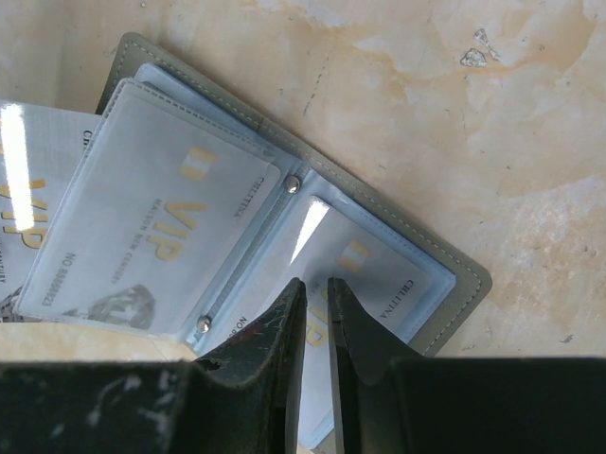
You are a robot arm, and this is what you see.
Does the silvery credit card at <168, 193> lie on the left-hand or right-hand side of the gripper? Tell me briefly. I'd say left.
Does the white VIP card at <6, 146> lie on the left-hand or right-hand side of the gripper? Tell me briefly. I'd say left.
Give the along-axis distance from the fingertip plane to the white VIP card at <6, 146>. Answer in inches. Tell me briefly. Roughly 0.4 inches.
